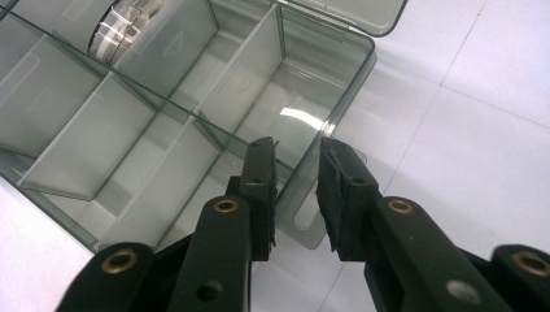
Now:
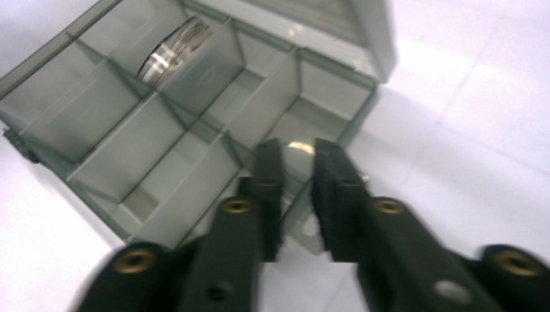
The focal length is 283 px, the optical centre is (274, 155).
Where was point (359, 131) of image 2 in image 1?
[354, 100]
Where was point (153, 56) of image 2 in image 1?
[104, 26]
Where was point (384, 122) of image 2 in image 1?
[381, 87]
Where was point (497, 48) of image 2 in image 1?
out of view
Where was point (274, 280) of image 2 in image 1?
[266, 269]
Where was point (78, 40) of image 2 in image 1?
[12, 12]
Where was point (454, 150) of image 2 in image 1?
[460, 114]
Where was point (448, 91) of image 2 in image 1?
[451, 46]
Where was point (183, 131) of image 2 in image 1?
[154, 113]
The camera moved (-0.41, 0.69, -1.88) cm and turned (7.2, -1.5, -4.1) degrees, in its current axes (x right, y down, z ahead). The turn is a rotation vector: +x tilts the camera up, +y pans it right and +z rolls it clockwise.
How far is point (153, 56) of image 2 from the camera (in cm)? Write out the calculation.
Match in image 1: (104, 26)
Lens distortion: small
Without the rotation = (104, 26) rotated by (-7.2, 1.5, 4.1) degrees = (130, 58)
Parallax in x = 130 - 153 = -23 px
Pixels from centre = 130 - 274 = -144 px
Depth = (focal length · move right - pixels from centre · move ahead) / parallax = (283 · (-0.41) - (-144) · (-1.88)) / (-23) = (-116.03 - 270.72) / (-23) = -386.75 / (-23) = 16.8 cm
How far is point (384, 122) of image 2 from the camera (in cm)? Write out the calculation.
Match in image 1: (381, 87)
Lens distortion: small
Without the rotation = (381, 87) rotated by (-7.2, 1.5, 4.1) degrees = (391, 131)
Parallax in y = 131 - 122 = 9 px, too small to triangulate
Depth ≈ 17.4 cm
